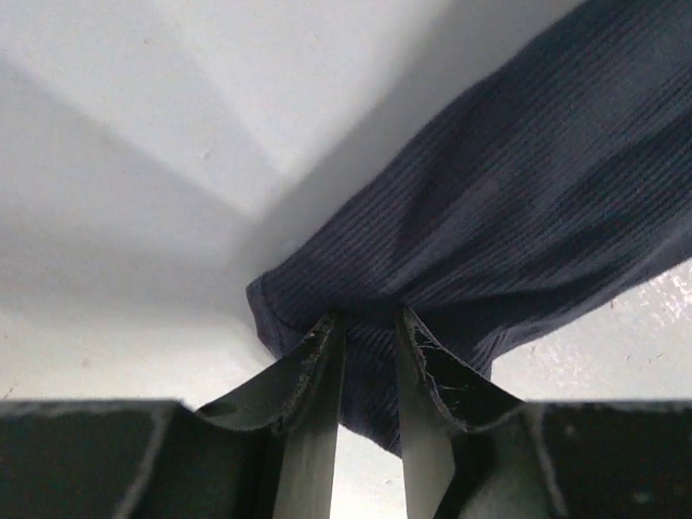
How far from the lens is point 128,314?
0.461 feet

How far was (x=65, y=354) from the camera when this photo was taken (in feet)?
0.468

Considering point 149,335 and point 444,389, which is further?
point 149,335

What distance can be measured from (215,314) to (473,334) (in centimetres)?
8.0

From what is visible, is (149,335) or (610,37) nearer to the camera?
(610,37)

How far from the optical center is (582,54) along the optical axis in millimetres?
116

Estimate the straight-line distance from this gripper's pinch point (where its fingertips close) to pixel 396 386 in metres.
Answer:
0.025

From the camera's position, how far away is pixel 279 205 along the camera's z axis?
13.5 cm

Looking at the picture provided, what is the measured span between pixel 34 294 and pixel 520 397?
17.7 centimetres

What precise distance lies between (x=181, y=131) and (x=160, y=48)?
0.77 inches

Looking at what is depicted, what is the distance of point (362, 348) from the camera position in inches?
5.84

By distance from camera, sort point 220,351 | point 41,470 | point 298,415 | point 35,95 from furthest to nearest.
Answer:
point 220,351 > point 35,95 > point 298,415 > point 41,470

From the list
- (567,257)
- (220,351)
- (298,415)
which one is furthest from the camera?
(220,351)

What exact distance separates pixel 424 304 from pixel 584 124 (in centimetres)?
6.7

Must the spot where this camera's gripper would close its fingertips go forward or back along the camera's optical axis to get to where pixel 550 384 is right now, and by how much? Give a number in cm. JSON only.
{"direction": "forward", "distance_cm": 4.3}

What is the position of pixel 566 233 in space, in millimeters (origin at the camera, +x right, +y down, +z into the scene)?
(63, -8, 130)

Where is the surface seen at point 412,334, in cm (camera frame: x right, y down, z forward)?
(1.7, 1.9, 11.7)

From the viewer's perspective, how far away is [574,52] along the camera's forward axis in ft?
0.380

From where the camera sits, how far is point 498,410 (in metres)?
0.072

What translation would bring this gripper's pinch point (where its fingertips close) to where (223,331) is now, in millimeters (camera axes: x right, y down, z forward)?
(-45, 3, 0)

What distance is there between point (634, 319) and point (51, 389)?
214mm

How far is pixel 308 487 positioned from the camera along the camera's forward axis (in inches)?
3.24

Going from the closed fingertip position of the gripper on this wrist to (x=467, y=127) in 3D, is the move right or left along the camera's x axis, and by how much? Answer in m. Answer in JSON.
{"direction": "right", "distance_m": 0.026}

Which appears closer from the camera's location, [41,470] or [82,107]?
[41,470]

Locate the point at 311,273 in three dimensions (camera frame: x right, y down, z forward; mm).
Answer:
(-10, 4, 137)

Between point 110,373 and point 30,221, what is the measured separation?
52 millimetres

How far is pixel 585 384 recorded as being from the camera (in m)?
0.197
